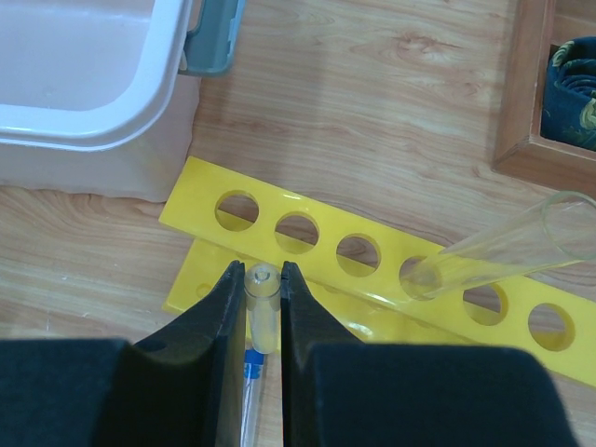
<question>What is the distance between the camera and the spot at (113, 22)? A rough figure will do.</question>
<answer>About 33cm from the camera.</answer>
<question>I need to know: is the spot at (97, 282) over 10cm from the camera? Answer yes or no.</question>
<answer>Yes.</answer>
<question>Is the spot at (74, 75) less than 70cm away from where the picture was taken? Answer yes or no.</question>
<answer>Yes.</answer>
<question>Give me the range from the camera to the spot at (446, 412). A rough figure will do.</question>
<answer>Estimated at 3cm.</answer>
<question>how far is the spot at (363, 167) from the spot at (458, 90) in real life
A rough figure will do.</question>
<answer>11cm</answer>
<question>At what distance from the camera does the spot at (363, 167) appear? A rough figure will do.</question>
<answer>Maybe 31cm.</answer>
